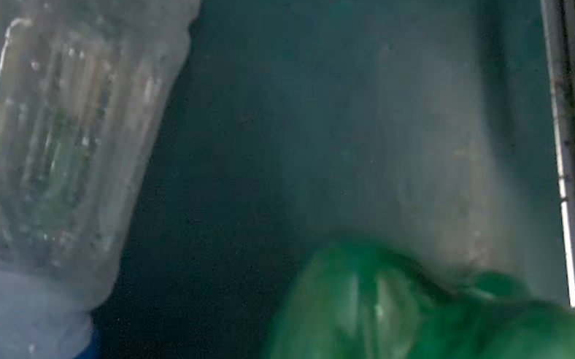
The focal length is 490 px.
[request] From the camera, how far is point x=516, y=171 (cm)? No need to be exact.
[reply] 10 centimeters.
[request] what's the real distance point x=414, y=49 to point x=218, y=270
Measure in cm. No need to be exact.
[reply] 6 centimeters.
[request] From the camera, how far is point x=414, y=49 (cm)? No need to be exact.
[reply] 11 centimeters.
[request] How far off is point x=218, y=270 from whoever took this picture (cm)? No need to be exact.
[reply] 11 centimeters.
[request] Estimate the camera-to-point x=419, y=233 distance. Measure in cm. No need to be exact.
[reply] 10 centimeters.
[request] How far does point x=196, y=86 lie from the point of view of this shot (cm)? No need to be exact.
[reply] 12 centimeters.
